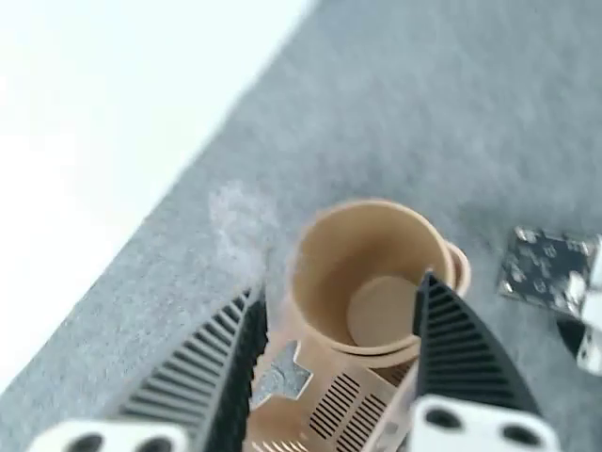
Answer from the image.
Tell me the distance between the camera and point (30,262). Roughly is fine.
The camera depth at point (30,262) is 41 cm.
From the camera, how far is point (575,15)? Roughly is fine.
The camera depth at point (575,15) is 39 cm.
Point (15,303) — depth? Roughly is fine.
Along the camera's viewing axis, point (15,303) is 40 cm out.
